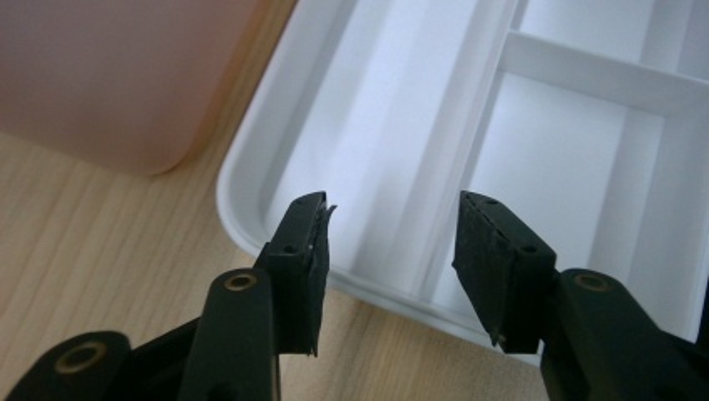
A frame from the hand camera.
Can you tell me which is farther away, pixel (412, 328) or pixel (336, 96)? -> pixel (336, 96)
Give an estimate of the distance between pixel (437, 274) and pixel (507, 131). (Unit: cm) Leave out the unit. -> 6.9
How far is pixel (89, 102) away from pixel (336, 96) (cm)? Leave out the unit. -> 10.1
What's the depth of pixel (437, 274) in this frame (cm)? Leave out the unit. -> 14.5
please estimate depth for pixel (12, 248)
(Unit: cm) Leave out the unit. -> 16.0
From pixel (12, 248), how far is pixel (412, 328) (cm)? Leave out the unit. -> 17.8
the camera and pixel (507, 131) more than 30 centimeters apart? Yes or no? -> No
